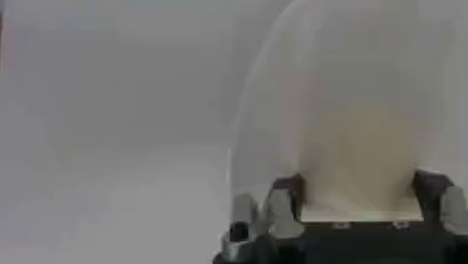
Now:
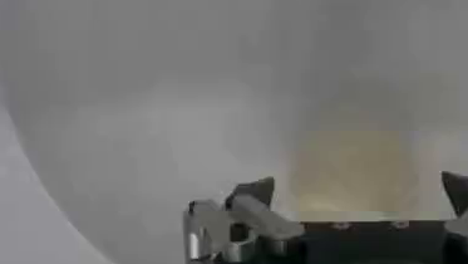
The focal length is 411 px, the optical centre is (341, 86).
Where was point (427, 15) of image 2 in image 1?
out of view
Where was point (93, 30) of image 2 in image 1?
[304, 143]
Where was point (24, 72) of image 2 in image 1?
[247, 177]
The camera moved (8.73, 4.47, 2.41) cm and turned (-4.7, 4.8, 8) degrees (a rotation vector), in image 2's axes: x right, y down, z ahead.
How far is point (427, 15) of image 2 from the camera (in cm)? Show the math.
Same point in image 1: out of view, so can't triangulate
Estimated depth ≈ 25.2 cm
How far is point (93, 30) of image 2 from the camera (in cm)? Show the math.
Same point in image 1: (304, 143)
Lens distortion: small
Corrected for the turn = (304, 143) rotated by (4.7, -4.8, -8) degrees = (276, 116)
Parallax in x = 276 - 93 = 183 px
Pixels from centre = 276 - 341 = -65 px
Depth = (focal length * move right - pixels from centre * move ahead) / parallax = (411 * 8.73 - (-65) * 2.41) / 183 = (3588.03 - (-156.65)) / 183 = 3744.68 / 183 = 20.5 cm
